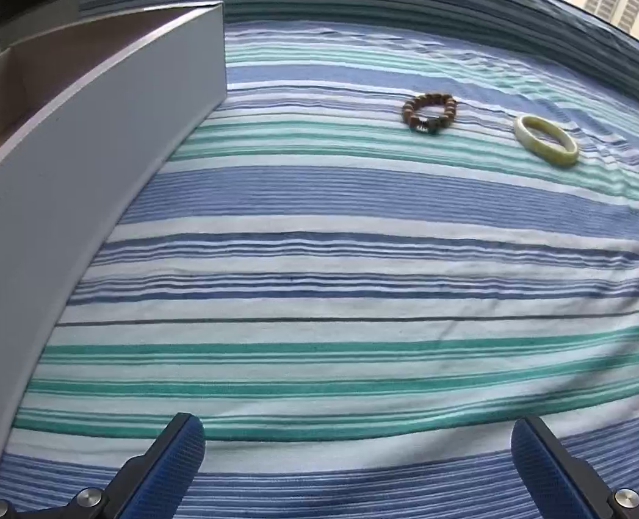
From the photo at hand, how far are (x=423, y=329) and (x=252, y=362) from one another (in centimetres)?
8.9

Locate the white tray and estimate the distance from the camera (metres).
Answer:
(54, 200), 0.163 metres

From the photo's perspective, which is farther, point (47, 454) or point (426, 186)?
point (426, 186)

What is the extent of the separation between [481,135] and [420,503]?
0.313 m

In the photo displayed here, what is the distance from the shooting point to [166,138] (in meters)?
0.259

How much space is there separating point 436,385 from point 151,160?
0.781ft

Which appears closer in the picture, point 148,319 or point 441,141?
point 148,319

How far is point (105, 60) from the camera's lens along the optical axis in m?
0.184

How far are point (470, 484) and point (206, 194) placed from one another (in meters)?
0.230

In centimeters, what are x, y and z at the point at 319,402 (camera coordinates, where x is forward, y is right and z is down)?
(16.1, -0.1, 6.4)

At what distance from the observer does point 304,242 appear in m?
0.220

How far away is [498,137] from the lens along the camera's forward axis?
0.323 m

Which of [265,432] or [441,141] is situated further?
[441,141]

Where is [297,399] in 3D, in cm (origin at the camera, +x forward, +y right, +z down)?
(16.2, -1.1, 6.3)

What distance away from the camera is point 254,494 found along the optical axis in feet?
0.434

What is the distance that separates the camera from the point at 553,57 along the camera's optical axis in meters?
0.542

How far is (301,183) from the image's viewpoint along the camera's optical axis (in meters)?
0.255

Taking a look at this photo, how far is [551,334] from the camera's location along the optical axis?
189 mm
